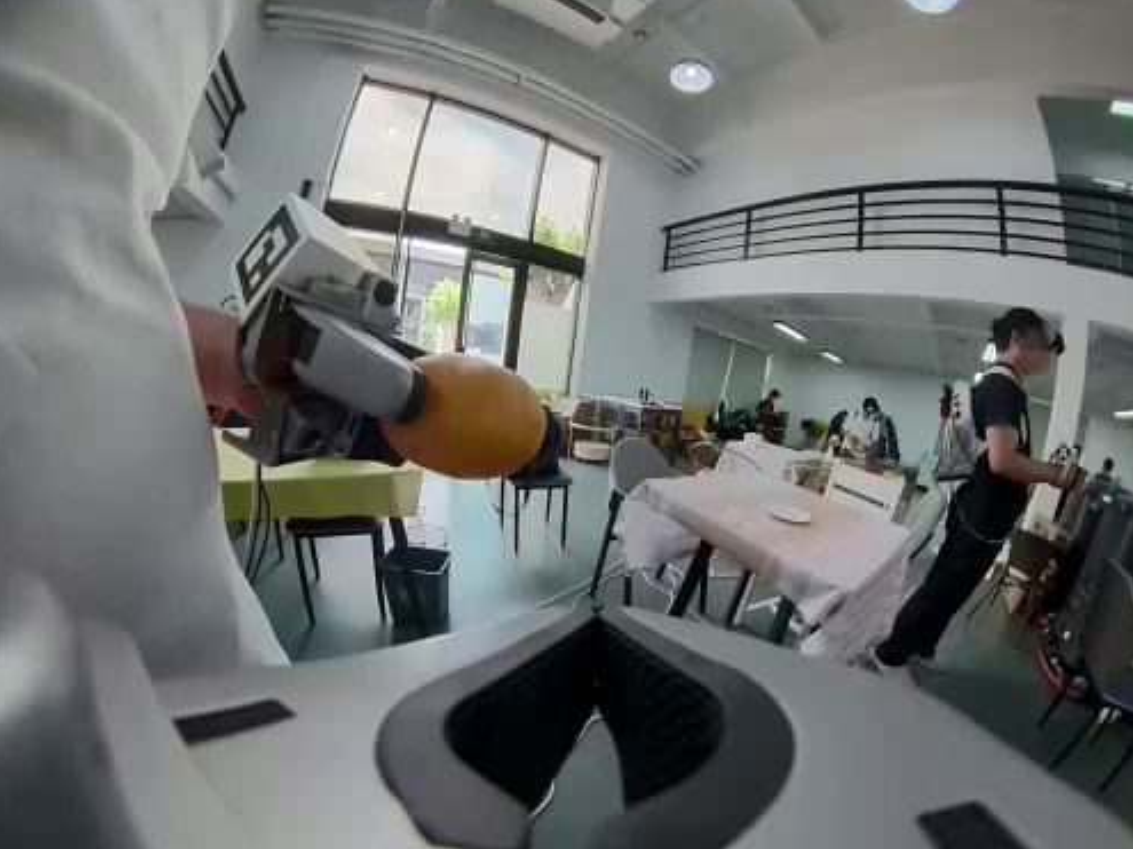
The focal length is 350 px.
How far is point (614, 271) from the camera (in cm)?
486.8
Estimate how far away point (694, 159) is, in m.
4.69
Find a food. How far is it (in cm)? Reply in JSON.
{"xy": [468, 415], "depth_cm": 14.3}
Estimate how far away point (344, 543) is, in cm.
166.1
